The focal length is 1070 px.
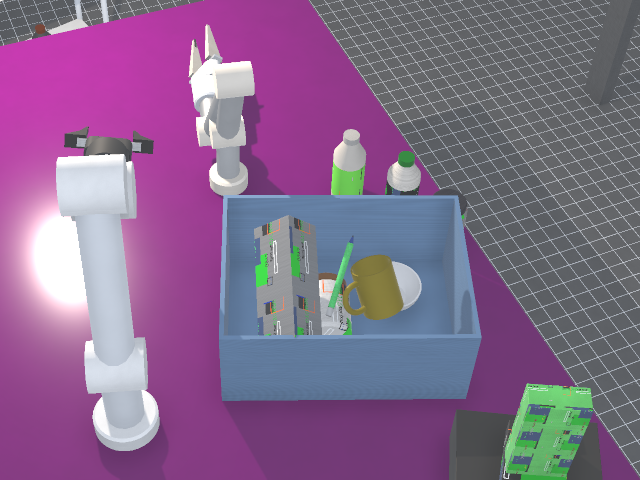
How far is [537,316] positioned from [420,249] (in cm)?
89.2

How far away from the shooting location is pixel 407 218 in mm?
1865

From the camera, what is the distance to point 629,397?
257.0 centimetres

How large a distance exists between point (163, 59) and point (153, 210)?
0.441 m

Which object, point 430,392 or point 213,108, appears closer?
point 430,392

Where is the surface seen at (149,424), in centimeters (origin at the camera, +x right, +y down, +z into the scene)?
(-26.5, 28.7, 167.0)

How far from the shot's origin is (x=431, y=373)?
1.707 metres

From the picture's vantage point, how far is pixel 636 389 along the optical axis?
8.484 ft

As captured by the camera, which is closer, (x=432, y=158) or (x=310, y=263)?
(x=310, y=263)

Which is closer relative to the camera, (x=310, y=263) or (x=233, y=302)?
(x=310, y=263)

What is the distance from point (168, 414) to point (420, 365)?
1.350 feet

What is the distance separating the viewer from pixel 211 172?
2036mm

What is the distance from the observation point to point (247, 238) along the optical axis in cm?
188.9

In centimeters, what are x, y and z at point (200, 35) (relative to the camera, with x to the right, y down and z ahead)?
(-26.3, -45.0, 236.2)

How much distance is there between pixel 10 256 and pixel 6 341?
0.619ft

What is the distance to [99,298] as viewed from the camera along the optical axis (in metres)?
1.473

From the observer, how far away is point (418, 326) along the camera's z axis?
185.6 centimetres
